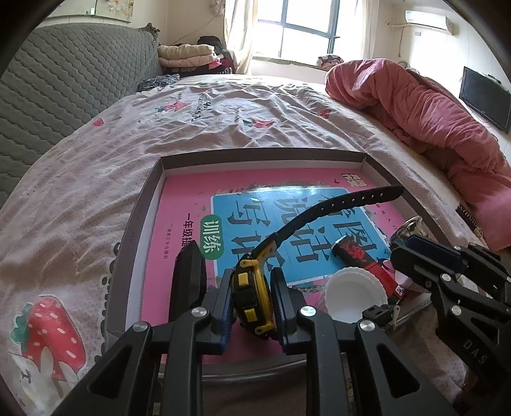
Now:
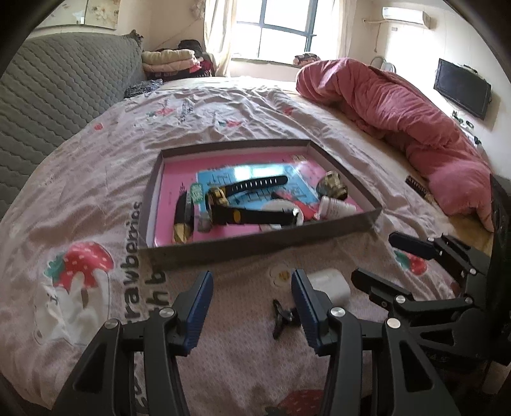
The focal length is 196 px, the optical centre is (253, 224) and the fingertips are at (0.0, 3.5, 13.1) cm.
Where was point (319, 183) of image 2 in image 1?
[397, 232]
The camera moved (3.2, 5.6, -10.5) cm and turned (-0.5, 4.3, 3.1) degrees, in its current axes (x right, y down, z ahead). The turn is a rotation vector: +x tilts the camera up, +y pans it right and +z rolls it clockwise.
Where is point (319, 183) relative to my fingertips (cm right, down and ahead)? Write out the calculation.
In image 1: (397, 232)
Lens distortion: too large to triangulate
Depth: about 25.9 cm
Right of the camera: about 9.2 cm
Down from the camera: about -5.7 cm
Offset = (right, down, depth) - fingertips = (9.2, -5.7, 25.9) - (0.0, 3.5, 13.1) = (9.2, -9.2, 12.8) cm
Would closing now pinch that exact spot? no
